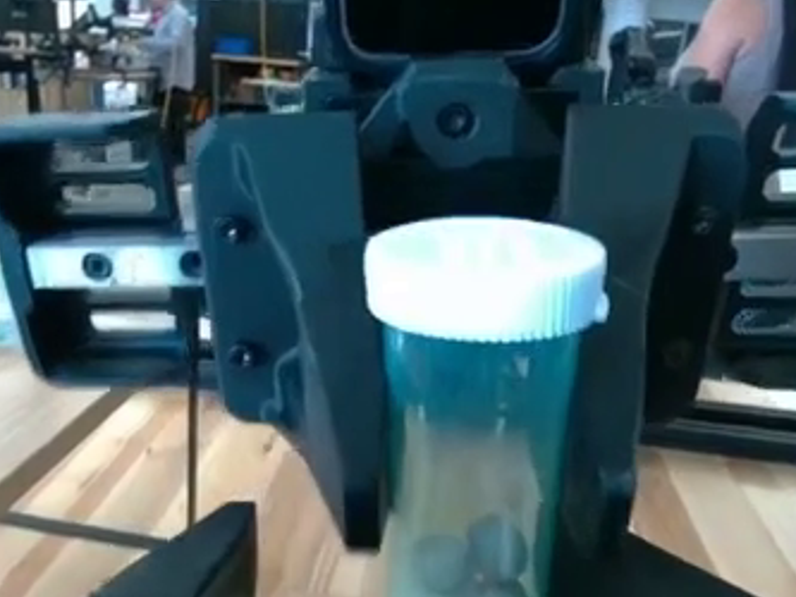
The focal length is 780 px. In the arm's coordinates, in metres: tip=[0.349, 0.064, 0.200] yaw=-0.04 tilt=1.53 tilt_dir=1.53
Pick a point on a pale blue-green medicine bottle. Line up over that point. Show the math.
Pale blue-green medicine bottle: at (486, 282)
Where the gripper would land: (416, 542)
Offset right in the image ~ 0.002 m
Offset up in the image ~ -0.016 m (measured in the arm's xy plane; from this camera angle, the point appears above the landing spot)
Image right, in the arm's axes = (cos(yaw), sin(yaw)) = (cos(-0.04), sin(-0.04)) = (0.999, -0.040)
Image up, in the arm's axes = (-sin(yaw), cos(yaw)) = (0.040, 0.999)
Move = offset right * image right + offset up * image up = 0.002 * (0.999, -0.040) + (-0.016) * (0.040, 0.999) = (0.001, -0.016) m
New position = tip + move = (0.349, 0.064) + (0.001, -0.016) = (0.350, 0.048) m
Length of the move = sqrt(0.001**2 + (-0.016)**2) = 0.016 m
Lined up already (within 0.02 m)? 0.016 < 0.02, so yes
